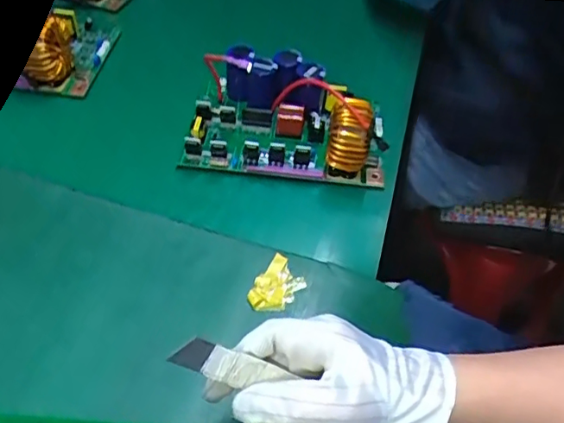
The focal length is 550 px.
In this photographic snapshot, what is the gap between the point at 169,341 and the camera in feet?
1.32

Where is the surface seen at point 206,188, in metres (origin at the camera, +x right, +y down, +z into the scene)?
(-0.070, -0.021, 0.507)

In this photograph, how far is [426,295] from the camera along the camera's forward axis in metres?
0.60

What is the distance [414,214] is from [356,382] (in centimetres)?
53.9

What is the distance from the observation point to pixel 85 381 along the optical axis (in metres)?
0.38

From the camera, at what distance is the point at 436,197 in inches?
33.96

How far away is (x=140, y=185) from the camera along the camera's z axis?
496 mm

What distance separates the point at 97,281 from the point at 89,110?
224 mm

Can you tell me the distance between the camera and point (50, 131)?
543 mm

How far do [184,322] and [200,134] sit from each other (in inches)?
7.71

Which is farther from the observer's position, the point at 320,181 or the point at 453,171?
the point at 453,171

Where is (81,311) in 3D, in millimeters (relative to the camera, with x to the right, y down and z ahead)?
(-147, 73, 403)

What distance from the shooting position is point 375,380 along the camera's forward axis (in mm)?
326

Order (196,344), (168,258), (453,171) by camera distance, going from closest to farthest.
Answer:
(196,344) → (168,258) → (453,171)

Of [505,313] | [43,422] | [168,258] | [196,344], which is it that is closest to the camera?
[43,422]

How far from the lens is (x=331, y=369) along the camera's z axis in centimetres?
32.1

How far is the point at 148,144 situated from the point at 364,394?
1.053ft

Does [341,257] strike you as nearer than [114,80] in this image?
Yes

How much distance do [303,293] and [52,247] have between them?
204 millimetres

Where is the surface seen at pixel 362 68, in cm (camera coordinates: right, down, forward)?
(9.3, -16.6, 63.6)

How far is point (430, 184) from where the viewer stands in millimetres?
840

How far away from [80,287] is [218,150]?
0.17m

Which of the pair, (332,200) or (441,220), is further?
(441,220)
